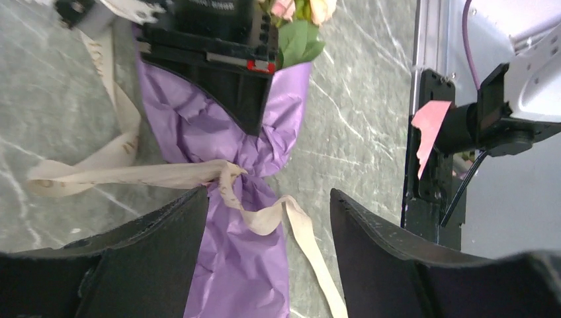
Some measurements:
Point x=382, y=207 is 0 cm above the table.
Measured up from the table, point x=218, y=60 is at 9 cm.
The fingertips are 14 cm off the table.
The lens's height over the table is 27 cm.
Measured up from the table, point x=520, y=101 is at 14 cm.
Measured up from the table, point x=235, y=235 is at 7 cm.
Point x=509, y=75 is 13 cm above the table.
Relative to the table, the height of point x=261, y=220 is 9 cm.
